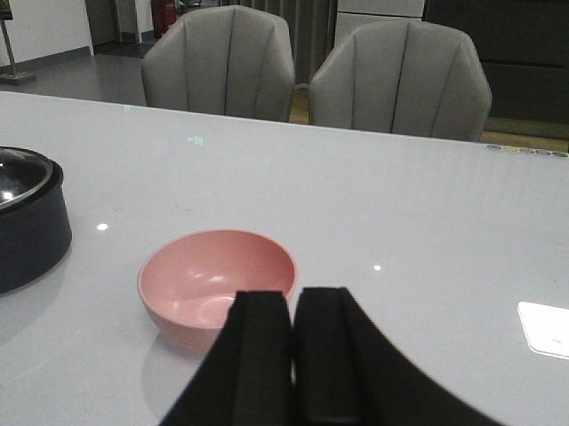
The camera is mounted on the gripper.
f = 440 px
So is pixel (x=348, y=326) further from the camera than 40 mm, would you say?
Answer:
yep
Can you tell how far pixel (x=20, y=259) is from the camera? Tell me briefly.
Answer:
In camera coordinates, pixel (x=20, y=259) has a depth of 418 mm.
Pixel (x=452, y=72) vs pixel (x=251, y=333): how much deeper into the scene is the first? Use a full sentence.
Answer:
The depth offset of pixel (x=452, y=72) relative to pixel (x=251, y=333) is 1078 mm.
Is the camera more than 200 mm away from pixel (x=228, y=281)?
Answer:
yep
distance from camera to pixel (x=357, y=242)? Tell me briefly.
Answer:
The camera sees pixel (x=357, y=242) at a depth of 525 mm.
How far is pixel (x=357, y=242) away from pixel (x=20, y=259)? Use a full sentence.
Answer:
Pixel (x=20, y=259) lies at a distance from pixel (x=357, y=242) of about 356 mm.
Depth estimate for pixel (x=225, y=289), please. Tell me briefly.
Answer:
Pixel (x=225, y=289) has a depth from the camera of 421 mm.
